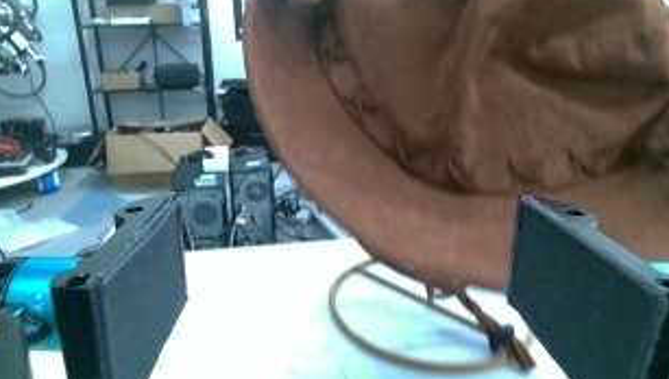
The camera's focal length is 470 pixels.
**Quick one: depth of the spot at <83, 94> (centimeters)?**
Maybe 295.5 centimeters.

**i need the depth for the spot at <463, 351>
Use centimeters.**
Estimated at 33.4 centimeters.

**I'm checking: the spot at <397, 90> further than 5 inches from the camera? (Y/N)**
Y

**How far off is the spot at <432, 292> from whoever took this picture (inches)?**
Roughly 15.6 inches from the viewpoint.

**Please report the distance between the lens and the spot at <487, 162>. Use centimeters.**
I'd estimate 26.3 centimeters.

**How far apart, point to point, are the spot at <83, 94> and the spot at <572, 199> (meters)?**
3.265 meters or so.

